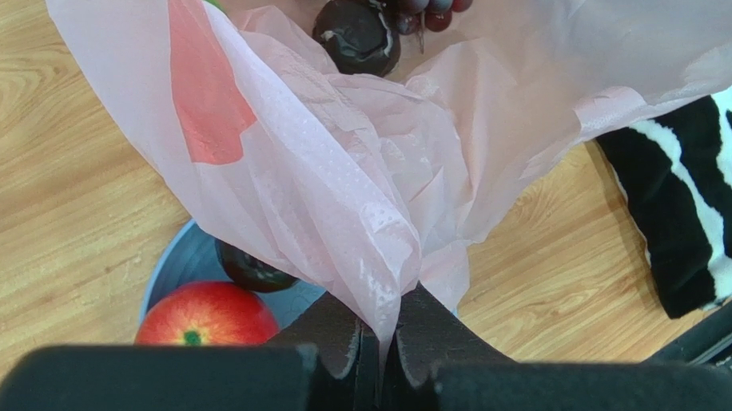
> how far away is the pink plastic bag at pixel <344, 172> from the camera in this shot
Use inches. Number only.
4.3
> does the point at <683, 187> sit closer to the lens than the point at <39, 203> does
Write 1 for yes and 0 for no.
0
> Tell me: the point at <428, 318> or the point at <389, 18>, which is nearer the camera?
point at <428, 318>
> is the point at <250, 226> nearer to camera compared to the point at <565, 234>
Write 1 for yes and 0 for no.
1
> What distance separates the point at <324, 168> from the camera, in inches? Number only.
4.2
